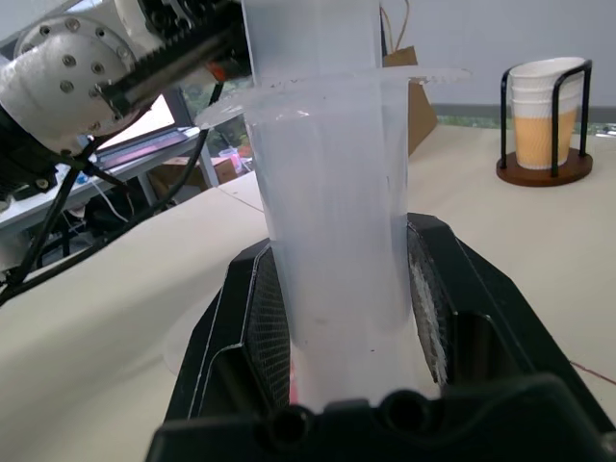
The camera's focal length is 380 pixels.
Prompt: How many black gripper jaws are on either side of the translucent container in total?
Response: There are two jaws.

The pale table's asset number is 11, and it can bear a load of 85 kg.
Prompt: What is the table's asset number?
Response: Asset number 11.

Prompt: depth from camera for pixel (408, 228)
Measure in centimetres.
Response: 8.8

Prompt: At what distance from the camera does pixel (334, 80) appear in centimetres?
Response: 7.5

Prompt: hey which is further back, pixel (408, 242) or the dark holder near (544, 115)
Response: dark holder near (544, 115)

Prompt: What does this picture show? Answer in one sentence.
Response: A black gripper is around a translucent whitish plastic container above a pale tabletop, with a stack of paper cups in a holder behind it.

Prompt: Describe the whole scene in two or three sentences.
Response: A translucent whitish container with a flared rim stands between the black jaws of a gripper, over a pale table. At the right is a stack of white and tan paper cups in a holder with a brown round base, and a brown paper bag with handles is partly hidden behind the container. Part of a robot arm with cables is at the upper left, with a cluttered desk and a screen beyond it.

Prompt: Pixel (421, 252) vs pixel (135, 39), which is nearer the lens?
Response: pixel (421, 252)

